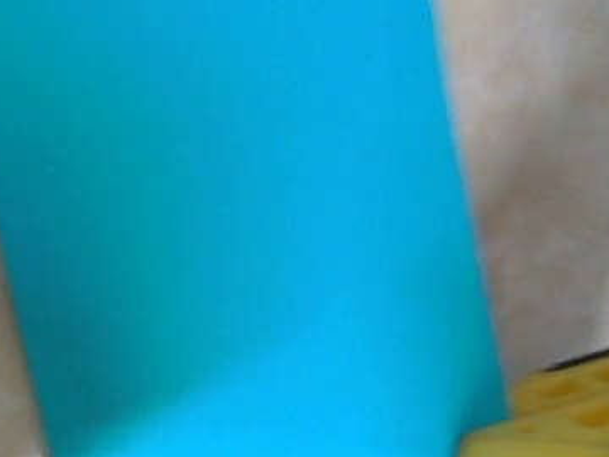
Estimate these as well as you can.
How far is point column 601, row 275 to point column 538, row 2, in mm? 91
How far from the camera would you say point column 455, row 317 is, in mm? 158
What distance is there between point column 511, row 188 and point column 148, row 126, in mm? 110
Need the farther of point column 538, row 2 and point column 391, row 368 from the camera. point column 538, row 2
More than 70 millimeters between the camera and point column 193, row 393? yes
